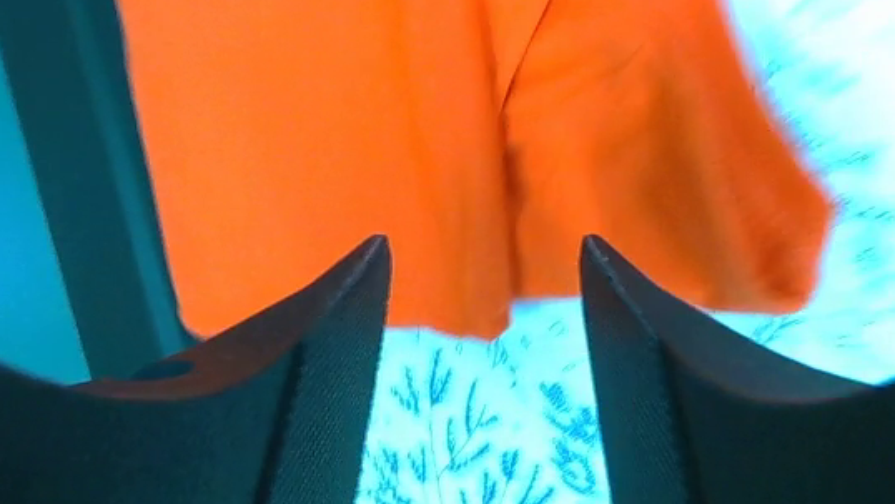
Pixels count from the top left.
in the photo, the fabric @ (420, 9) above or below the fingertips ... above
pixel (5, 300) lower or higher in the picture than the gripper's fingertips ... lower
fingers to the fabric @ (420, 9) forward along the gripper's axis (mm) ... 104
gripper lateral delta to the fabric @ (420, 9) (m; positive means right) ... -0.023
